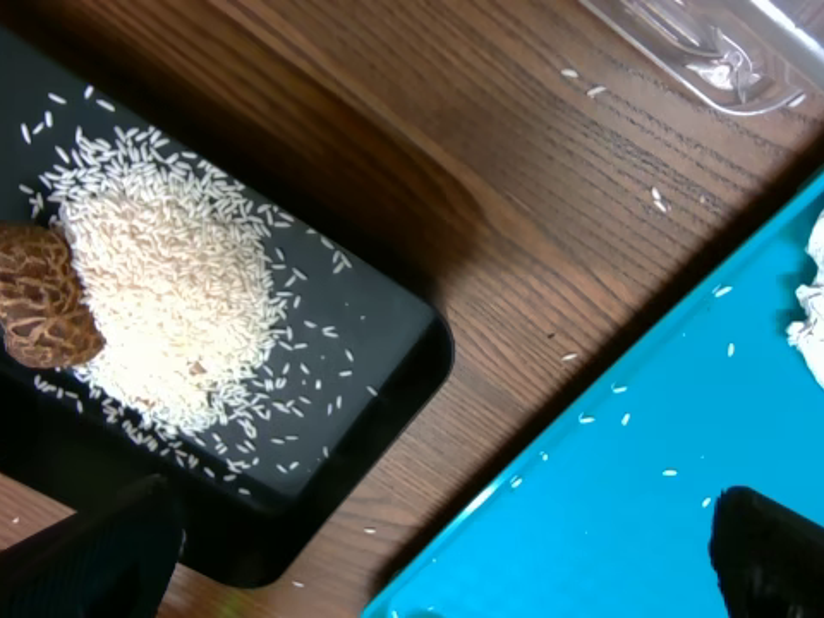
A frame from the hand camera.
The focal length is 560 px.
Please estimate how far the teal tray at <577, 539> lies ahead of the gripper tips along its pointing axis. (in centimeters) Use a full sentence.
Measured along the approach axis, the fingertips are short of the teal tray at <577, 539> by 13.9 centimeters.
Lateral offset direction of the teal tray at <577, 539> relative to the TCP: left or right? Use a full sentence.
To center on the teal tray at <577, 539>, the arm must translate right.
